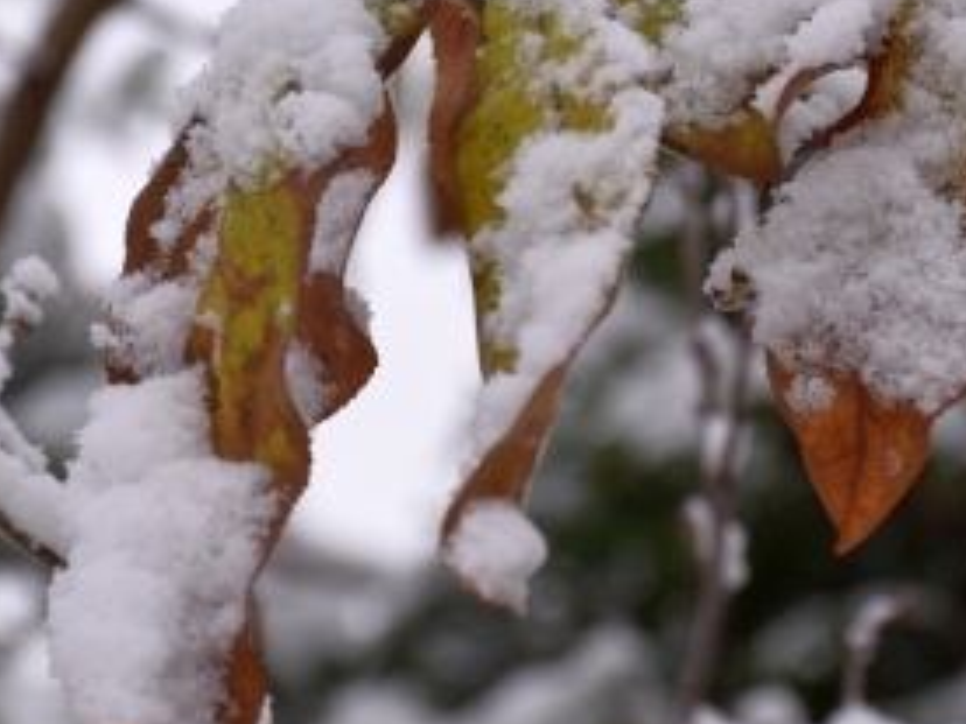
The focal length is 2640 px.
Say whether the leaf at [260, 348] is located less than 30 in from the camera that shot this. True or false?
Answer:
True
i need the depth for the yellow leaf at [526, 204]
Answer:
13.9 in
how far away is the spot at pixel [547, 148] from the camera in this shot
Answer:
14.0 in
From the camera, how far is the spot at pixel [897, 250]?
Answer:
14.7 in
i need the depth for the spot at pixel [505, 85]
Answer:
14.3 in
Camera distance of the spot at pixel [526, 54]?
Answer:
14.4 in
